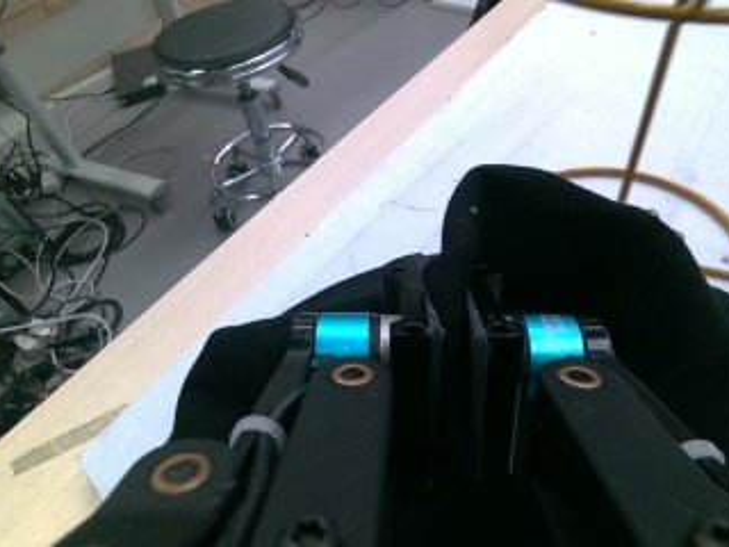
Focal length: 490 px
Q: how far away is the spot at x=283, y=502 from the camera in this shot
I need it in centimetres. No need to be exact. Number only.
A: 5
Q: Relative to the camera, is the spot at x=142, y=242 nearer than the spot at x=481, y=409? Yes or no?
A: No.
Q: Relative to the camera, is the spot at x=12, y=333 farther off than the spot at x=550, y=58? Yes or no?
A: Yes.
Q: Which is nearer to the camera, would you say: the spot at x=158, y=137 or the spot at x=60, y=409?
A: spot at x=60, y=409
